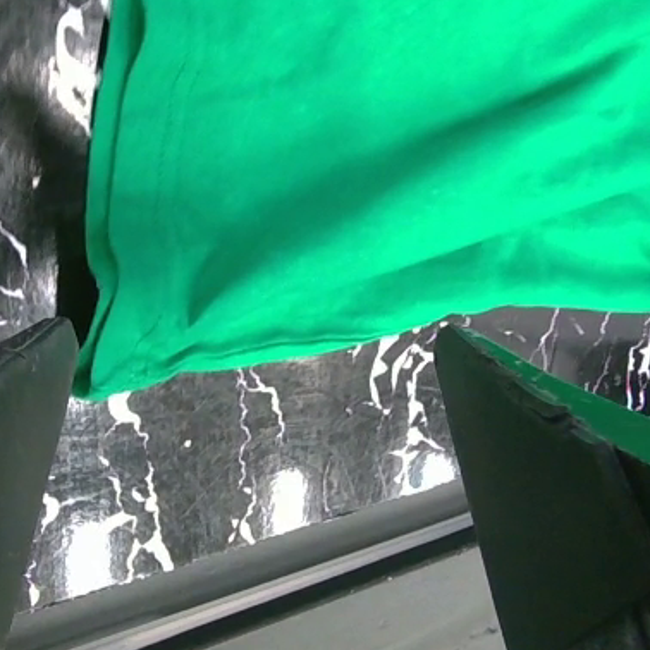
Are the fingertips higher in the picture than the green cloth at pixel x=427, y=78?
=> No.
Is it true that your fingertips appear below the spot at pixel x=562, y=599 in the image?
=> No.
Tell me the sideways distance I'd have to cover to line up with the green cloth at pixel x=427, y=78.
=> About 59 millimetres right.
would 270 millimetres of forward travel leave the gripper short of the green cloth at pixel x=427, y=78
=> no
